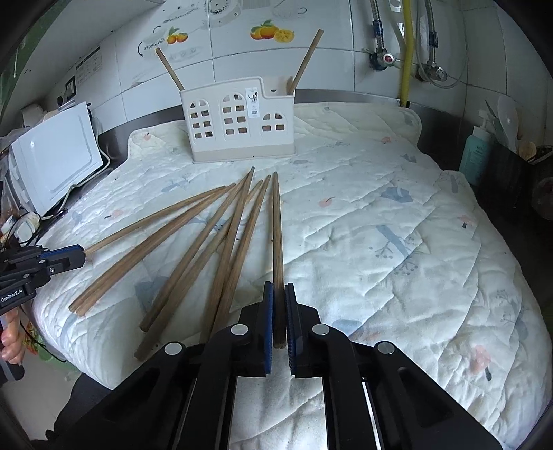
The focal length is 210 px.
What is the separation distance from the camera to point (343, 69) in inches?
13.95

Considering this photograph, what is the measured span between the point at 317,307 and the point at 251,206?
13.7 centimetres

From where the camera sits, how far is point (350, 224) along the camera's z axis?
0.636 feet

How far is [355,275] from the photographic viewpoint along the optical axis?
149mm

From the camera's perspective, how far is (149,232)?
21.1 cm

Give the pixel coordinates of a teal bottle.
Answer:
[479, 156]

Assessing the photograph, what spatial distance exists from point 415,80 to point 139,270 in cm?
62.8

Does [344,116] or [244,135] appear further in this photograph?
[344,116]

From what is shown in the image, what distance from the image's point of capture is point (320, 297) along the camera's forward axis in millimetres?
138

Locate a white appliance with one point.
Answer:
(55,156)

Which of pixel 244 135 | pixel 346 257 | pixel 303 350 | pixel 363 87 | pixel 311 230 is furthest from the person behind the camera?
pixel 363 87

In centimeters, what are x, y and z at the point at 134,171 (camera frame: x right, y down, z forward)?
(-31.8, -14.3, 38.7)

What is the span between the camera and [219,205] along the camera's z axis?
0.236 metres

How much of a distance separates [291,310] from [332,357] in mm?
36

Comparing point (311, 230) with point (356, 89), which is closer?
point (311, 230)

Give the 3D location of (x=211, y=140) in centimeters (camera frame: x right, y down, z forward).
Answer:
(-11.2, -16.5, 33.1)

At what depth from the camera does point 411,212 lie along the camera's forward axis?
20.3cm

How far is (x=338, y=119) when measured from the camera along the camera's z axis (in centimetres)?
40.4

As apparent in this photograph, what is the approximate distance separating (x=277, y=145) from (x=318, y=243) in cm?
22.5
